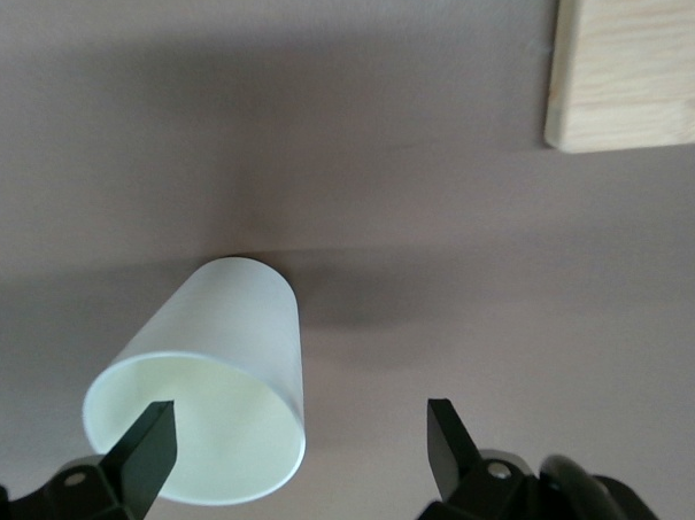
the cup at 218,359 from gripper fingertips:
4.4 centimetres.
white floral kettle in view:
No.
